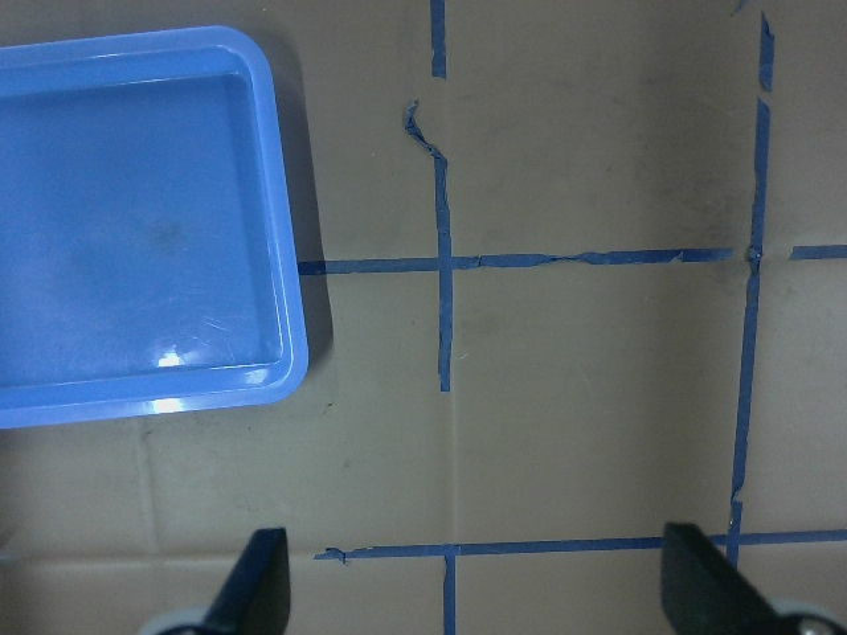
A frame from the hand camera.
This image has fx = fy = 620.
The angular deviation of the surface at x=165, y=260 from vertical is 90 deg.
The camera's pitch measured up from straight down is 11 deg.
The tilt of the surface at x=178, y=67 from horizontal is 72 deg.
